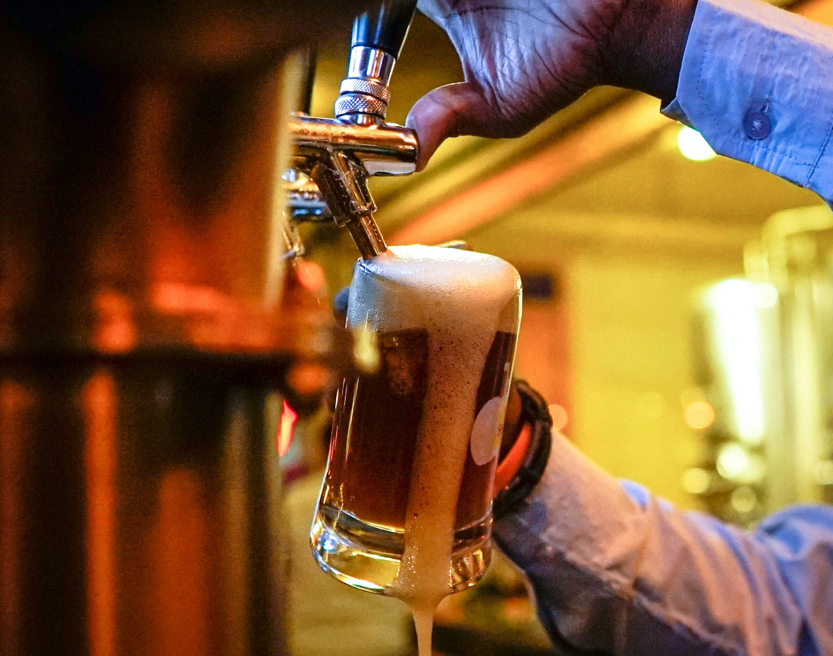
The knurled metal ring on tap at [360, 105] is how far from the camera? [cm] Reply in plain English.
The camera is separated from the knurled metal ring on tap at [360, 105] by 53.5 centimetres.

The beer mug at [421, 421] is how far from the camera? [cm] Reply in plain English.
The camera is separated from the beer mug at [421, 421] by 57.0 centimetres.

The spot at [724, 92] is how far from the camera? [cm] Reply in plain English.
The camera is separated from the spot at [724, 92] by 66.9 centimetres.

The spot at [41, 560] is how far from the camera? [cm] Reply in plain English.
The camera is separated from the spot at [41, 560] by 41.2 centimetres.

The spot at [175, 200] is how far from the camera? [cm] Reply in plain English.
The camera is separated from the spot at [175, 200] by 42.3 centimetres.

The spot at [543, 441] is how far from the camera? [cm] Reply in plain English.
The camera is separated from the spot at [543, 441] by 80.2 centimetres.

